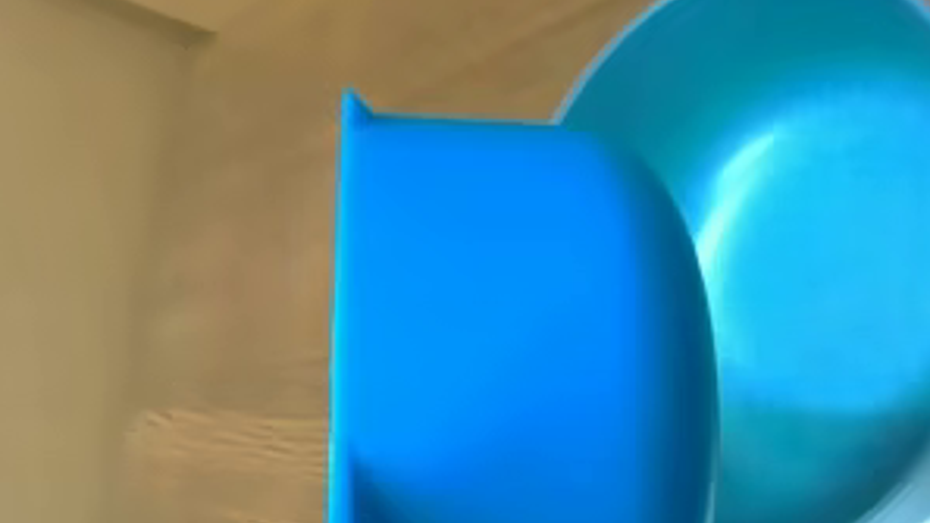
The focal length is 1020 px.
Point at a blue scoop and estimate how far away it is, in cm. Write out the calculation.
Location: (521, 355)
Edge pixels: (332, 390), (710, 401)
Span in the image = √((710 - 332)² + (401 - 390)²) = 378 px
Actual span ≈ 4.1 cm
Depth = focal length · actual span / span in the image = 1020 · 4.1 / 378 = 11.1 cm
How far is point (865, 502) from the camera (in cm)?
27.1
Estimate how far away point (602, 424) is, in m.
0.103
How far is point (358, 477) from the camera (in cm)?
10.2
